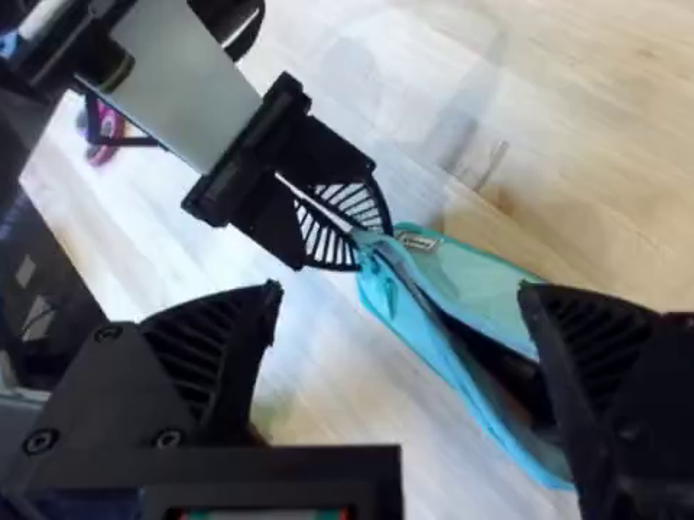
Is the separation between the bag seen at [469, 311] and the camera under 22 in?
yes
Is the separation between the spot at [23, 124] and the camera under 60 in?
yes
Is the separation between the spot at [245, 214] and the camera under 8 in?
no
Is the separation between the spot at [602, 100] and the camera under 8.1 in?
no
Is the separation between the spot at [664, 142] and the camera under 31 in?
yes
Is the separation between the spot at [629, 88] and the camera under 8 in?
no
